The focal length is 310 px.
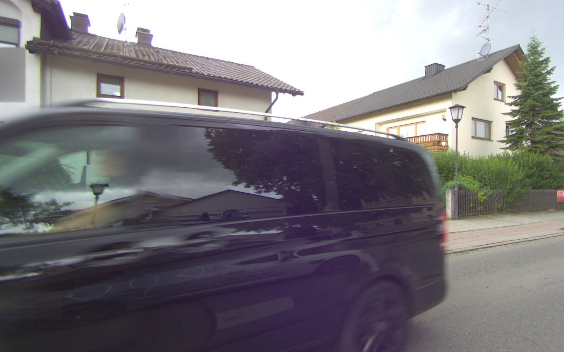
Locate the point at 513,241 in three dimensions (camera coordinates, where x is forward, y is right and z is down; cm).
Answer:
(765, 582, 159)

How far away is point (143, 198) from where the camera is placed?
5.79ft

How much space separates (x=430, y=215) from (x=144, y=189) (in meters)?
2.18

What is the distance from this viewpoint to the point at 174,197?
6.09 ft

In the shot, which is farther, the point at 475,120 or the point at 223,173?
the point at 475,120

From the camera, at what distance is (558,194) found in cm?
1627

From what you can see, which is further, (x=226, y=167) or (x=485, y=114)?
(x=485, y=114)

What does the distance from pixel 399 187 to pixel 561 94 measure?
21713mm

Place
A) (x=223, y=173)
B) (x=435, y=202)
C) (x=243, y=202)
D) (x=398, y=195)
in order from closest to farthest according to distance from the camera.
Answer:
(x=243, y=202), (x=223, y=173), (x=398, y=195), (x=435, y=202)

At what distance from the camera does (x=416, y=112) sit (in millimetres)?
21434

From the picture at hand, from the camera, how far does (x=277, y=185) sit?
7.03 feet

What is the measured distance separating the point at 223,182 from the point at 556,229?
11314 mm

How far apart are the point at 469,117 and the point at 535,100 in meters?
3.48

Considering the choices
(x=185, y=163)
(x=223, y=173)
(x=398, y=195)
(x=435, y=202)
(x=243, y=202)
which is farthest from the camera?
(x=435, y=202)

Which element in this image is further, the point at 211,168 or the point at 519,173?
the point at 519,173

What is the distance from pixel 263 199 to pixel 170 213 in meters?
1.68

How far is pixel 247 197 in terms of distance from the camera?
7.23 ft

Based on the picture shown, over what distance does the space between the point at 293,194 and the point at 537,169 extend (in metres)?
19.7

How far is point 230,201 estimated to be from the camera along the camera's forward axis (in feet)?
7.09

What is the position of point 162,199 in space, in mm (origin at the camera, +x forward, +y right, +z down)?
(1915, -729, 138)

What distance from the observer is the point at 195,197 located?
1901 millimetres

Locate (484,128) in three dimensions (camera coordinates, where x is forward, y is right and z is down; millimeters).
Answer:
(21577, 14289, -3233)

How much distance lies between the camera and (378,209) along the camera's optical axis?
2.43m
